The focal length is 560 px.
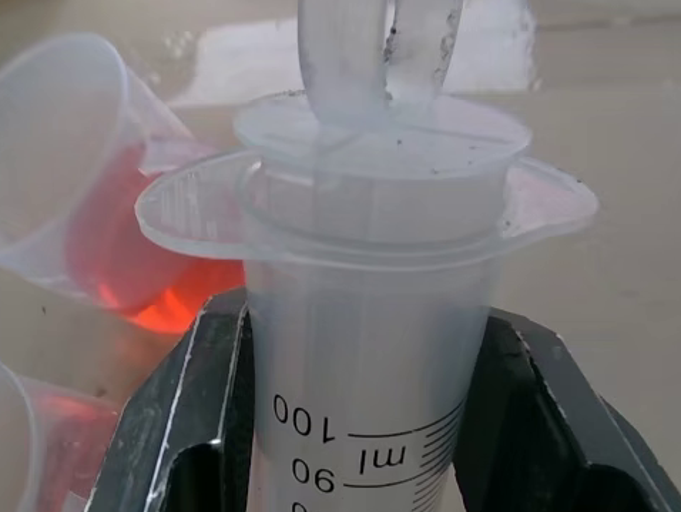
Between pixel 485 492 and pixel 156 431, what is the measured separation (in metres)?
0.046

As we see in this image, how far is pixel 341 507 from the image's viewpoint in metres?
0.078

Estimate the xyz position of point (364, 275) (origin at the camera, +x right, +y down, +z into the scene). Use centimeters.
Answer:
(0.3, 0.2, 6.4)

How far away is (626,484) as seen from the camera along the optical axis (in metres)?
0.060

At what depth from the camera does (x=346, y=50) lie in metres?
0.065

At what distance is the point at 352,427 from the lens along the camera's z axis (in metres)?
0.072

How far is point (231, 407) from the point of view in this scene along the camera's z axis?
63 mm

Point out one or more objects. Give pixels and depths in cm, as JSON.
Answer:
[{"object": "syringe", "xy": [369, 327], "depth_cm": 6.6}]

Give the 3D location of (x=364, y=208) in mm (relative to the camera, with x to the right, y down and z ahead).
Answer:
(3, -5, 62)

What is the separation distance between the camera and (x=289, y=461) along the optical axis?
7.8cm

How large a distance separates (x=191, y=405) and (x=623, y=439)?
0.048 m

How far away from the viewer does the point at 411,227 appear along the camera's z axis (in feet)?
0.204

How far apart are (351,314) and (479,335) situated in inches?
0.77

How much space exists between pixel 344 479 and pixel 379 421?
11 millimetres

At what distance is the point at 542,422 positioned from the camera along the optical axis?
6.5 centimetres
